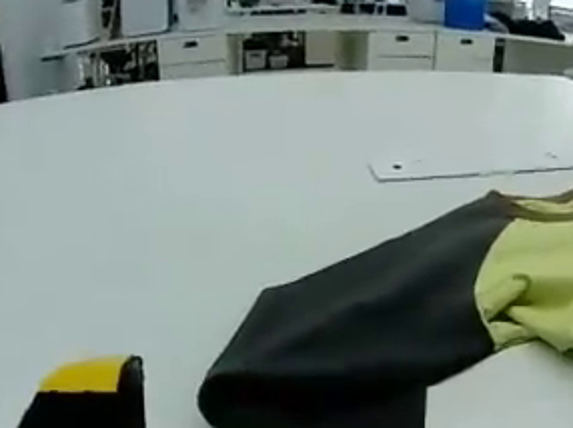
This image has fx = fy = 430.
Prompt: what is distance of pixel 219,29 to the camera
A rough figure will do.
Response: 208 cm

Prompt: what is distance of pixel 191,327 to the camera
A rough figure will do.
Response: 28 cm

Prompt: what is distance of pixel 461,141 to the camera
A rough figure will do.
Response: 55 cm

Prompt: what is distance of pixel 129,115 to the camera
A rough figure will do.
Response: 73 cm

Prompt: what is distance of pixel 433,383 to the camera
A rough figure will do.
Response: 22 cm

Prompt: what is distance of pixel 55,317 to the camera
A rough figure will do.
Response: 29 cm

